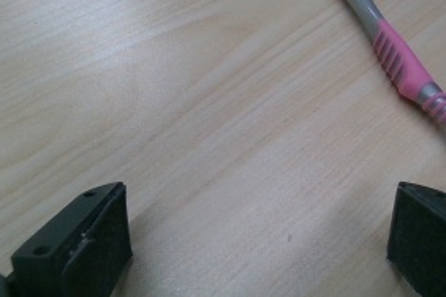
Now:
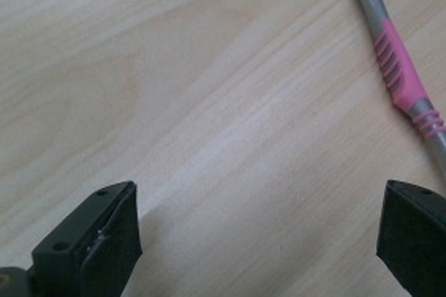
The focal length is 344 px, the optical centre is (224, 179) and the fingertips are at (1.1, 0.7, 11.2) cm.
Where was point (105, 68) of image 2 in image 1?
[109, 76]
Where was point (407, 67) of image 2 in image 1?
[408, 56]
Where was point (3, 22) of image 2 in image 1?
[22, 45]
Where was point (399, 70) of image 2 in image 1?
[400, 59]
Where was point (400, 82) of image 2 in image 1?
[403, 71]
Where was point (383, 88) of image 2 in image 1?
[387, 83]
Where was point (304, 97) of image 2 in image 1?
[305, 94]
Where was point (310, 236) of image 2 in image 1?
[321, 224]
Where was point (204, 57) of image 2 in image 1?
[205, 64]
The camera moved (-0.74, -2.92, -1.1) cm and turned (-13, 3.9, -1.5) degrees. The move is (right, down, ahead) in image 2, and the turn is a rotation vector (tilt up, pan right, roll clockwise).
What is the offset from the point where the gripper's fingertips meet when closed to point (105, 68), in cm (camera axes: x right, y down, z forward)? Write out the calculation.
Match in image 1: (109, 76)
Lens distortion: small
Corrected for the turn = (109, 76) rotated by (13, -3.9, 1.5) degrees = (73, -25)
Disparity in y = -25 − 68 = -93 px
Pixels from centre = -25 − 179 = -204 px
Depth = (focal length × move down − pixels from centre × move ahead) / disparity = (344 × (-2.92) − (-204) × (-1.1)) / (-93) = (-1004.48 − 224.4) / (-93) = -1228.88 / (-93) = 13.2 cm
Right of the camera = (x − centre x) × depth / focal length = (105 − 224) × 13.2 / 344 = -4.6 cm
Down from the camera = (y − centre y) × depth / focal length = (68 − 179) × 13.2 / 344 = -4.3 cm
Offset = (right, down, depth) − fingertips = (-4.6, -4.3, 13.2) − (1.1, 0.7, 11.2) = (-5.7, -5.0, 2.0) cm
Would closing now pinch that exact spot? no
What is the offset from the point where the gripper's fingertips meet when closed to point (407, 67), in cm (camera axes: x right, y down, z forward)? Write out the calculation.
Match in image 1: (408, 56)
Lens distortion: small
Corrected for the turn = (408, 56) rotated by (13, -3.9, 1.5) degrees = (402, -30)
Disparity in y = -30 − 67 = -97 px
Pixels from centre = -30 − 179 = -209 px
Depth = (focal length × move down − pixels from centre × move ahead) / disparity = (344 × (-2.92) − (-209) × (-1.1)) / (-97) = (-1004.48 − 229.9) / (-97) = -1234.38 / (-97) = 12.7 cm
Right of the camera = (x − centre x) × depth / focal length = (407 − 224) × 12.7 / 344 = 6.8 cm
Down from the camera = (y − centre y) × depth / focal length = (67 − 179) × 12.7 / 344 = -4.1 cm
Offset = (right, down, depth) − fingertips = (6.8, -4.1, 12.7) − (1.1, 0.7, 11.2) = (5.7, -4.8, 1.5) cm
Would closing now pinch that exact spot? no
